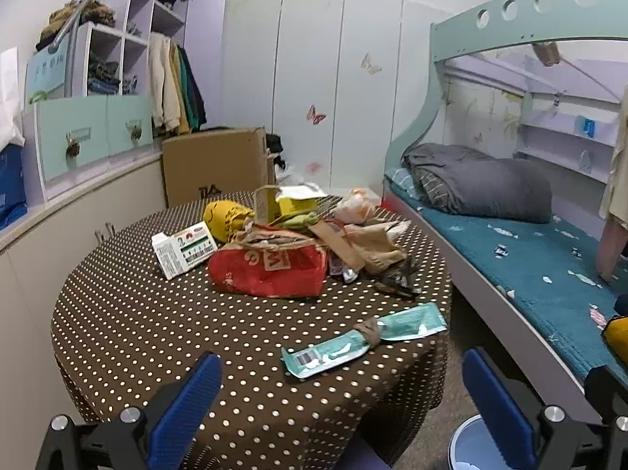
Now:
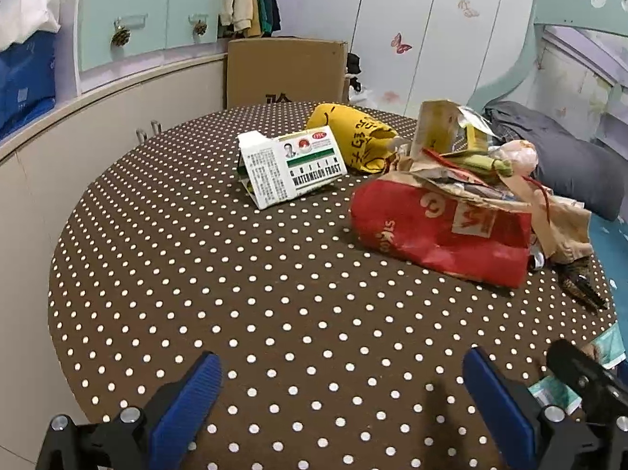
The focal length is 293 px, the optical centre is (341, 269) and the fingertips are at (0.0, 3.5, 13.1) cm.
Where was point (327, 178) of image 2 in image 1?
[206, 255]
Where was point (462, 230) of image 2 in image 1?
[271, 268]
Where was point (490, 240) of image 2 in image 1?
[291, 269]
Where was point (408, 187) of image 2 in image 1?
[235, 250]
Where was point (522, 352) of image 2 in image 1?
[313, 333]
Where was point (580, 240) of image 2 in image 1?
[389, 251]
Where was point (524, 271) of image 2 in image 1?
[320, 283]
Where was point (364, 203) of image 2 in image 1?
[213, 266]
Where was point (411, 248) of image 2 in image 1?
[244, 286]
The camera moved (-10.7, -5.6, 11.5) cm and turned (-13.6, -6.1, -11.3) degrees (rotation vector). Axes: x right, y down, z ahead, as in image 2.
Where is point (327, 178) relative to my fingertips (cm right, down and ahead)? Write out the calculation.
In image 1: (206, 255)
Lens distortion: too large to triangulate
Estimated depth ≈ 22.1 cm
Right of the camera ≈ -1.1 cm
Down from the camera ≈ -7.1 cm
From the fingertips = (right, down, depth) - fingertips = (-1.1, -7.1, 22.1) - (0.0, 3.5, 13.1) = (-1.1, -10.6, 9.0) cm
Is that point where the fingertips would close? no
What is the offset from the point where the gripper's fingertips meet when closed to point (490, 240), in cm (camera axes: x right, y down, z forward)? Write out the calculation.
In image 1: (291, 269)
Lens distortion: too large to triangulate
Estimated depth ≈ 17.0 cm
Right of the camera ≈ 9.6 cm
Down from the camera ≈ -1.9 cm
From the fingertips = (right, down, depth) - fingertips = (9.6, -1.9, 17.0) - (0.0, 3.5, 13.1) = (9.6, -5.4, 3.9) cm
Is that point where the fingertips would close? no
